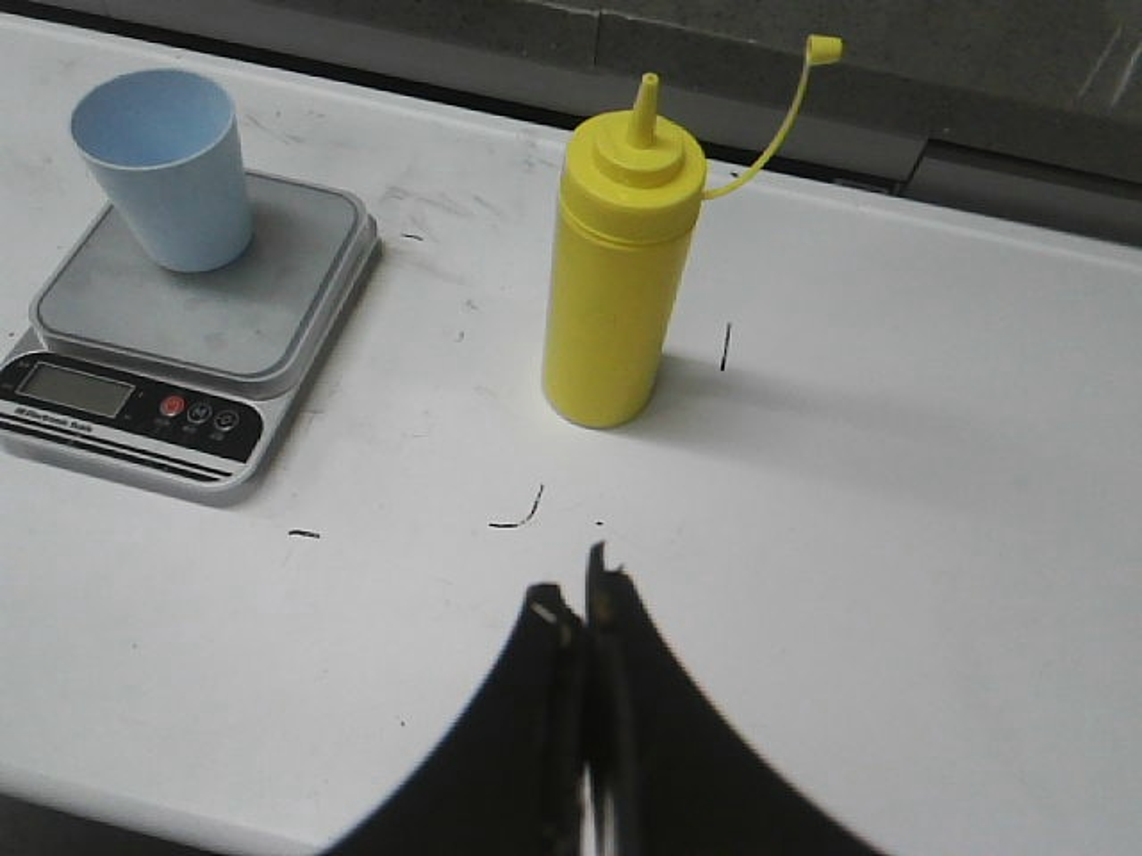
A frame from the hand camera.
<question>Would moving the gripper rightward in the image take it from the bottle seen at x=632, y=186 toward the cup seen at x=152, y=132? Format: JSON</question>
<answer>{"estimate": "no"}</answer>
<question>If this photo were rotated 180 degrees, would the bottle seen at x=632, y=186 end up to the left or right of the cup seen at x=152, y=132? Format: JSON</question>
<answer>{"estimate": "left"}</answer>
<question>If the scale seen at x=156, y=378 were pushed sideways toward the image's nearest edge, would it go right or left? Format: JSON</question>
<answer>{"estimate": "left"}</answer>
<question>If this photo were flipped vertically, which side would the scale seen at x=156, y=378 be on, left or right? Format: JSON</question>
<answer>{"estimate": "left"}</answer>
